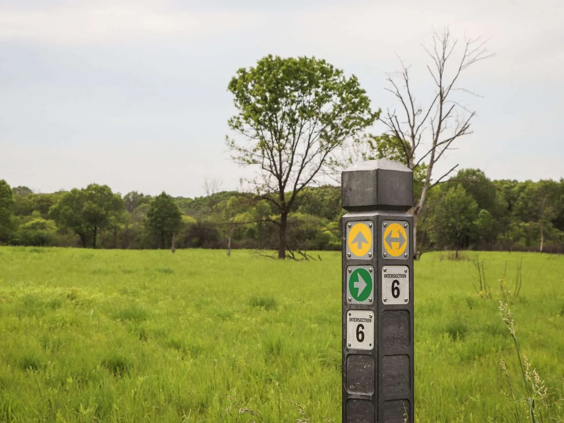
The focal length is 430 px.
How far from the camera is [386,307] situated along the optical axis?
1846mm

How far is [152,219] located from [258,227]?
1429 cm

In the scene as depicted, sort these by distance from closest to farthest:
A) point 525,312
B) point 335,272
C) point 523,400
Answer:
point 523,400, point 525,312, point 335,272

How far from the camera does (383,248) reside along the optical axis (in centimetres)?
183

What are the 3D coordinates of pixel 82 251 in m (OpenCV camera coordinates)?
(-13.36, 2.65, 28.51)

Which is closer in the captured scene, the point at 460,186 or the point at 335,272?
the point at 335,272

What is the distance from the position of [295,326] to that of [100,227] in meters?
60.7

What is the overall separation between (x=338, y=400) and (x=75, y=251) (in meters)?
27.7

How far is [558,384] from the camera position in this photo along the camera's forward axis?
4.12 m

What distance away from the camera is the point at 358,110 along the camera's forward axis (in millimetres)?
25090

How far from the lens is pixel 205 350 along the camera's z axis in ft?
17.0

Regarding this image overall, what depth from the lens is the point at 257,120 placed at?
23.7 m

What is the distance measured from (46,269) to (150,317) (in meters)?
8.93

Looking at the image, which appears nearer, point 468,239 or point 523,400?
point 523,400

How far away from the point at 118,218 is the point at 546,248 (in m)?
54.6

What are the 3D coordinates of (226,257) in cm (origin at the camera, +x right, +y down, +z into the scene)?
(-336, 277, 2611)

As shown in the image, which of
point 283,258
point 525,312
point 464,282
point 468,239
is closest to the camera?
point 525,312

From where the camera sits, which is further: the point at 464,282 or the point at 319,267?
the point at 319,267

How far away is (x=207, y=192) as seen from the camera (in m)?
45.5

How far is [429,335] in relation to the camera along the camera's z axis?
6.09 meters

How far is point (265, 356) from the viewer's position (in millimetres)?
4892

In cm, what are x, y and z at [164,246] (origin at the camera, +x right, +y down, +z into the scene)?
(-1591, 477, 5802)

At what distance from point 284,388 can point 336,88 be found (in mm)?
22357
